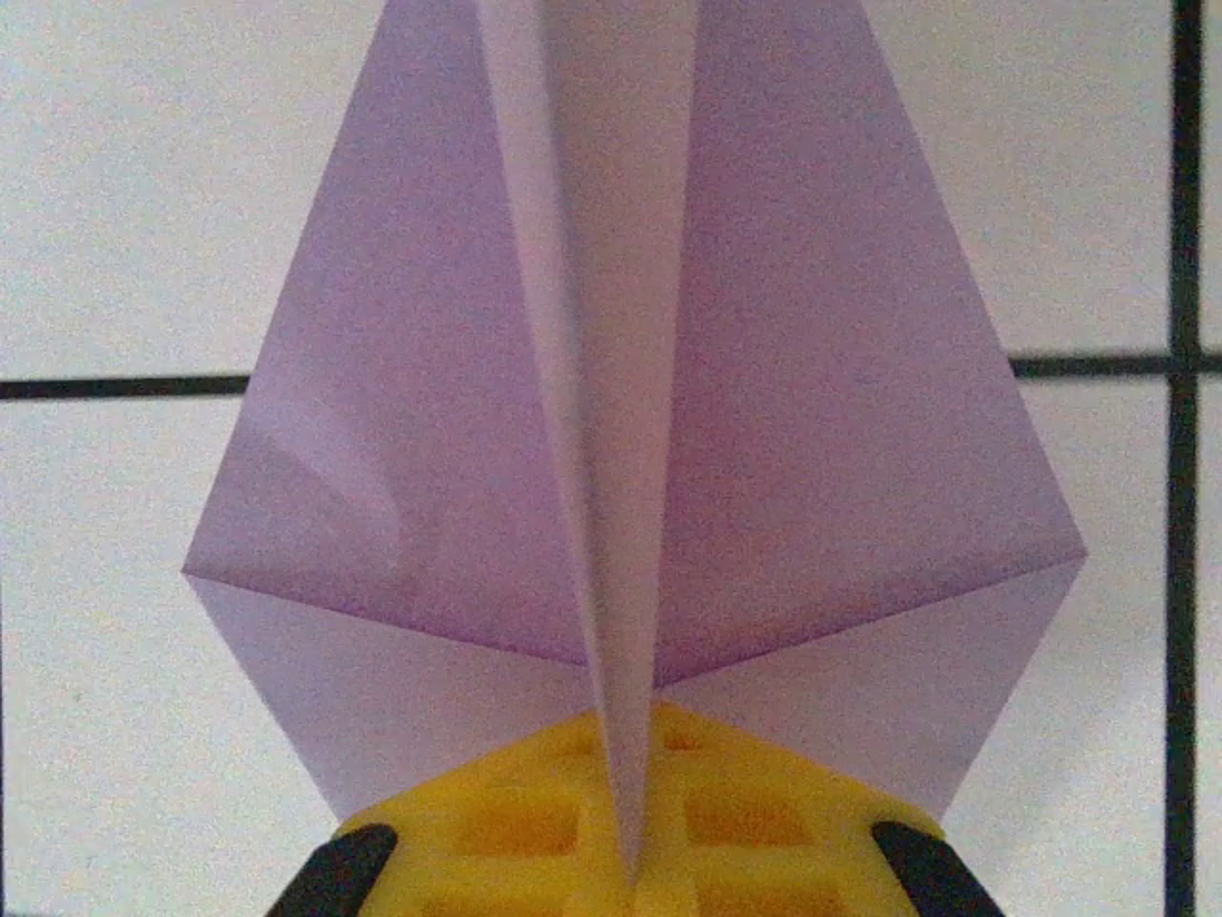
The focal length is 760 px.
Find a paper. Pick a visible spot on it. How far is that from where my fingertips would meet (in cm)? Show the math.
Where the fingertips would meet: pixel (627, 745), depth ≈ 9.3 cm
Paper: pixel (722, 449), depth ≈ 11.1 cm
Forward = object depth - fingertip depth = 11.1 - 9.3 = 1.8 cm
Right of the fingertips ≈ 1.4 cm
Down from the fingertips ≈ -3.7 cm
Straight-line distance = sqrt(forward^2 + right^2 + down^2) = sqrt(1.8^2 + 1.4^2 + (-3.7)^2) = 4.3 cm
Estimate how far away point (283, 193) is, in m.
0.127
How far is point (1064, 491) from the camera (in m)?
0.107
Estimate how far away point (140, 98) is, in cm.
13.2
